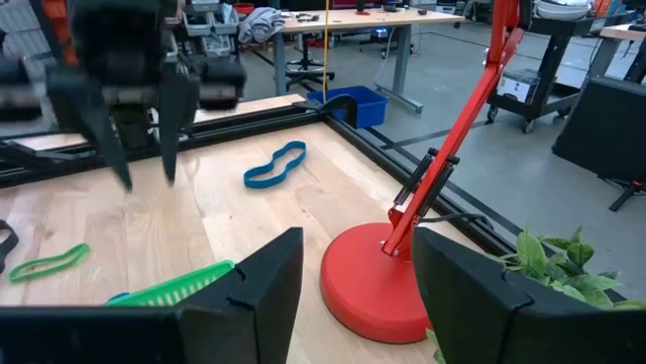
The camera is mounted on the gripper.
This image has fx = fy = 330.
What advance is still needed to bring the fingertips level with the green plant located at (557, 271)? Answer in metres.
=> 0.060 metres
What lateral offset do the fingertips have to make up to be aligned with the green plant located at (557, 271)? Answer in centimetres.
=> Right: 12.3 centimetres
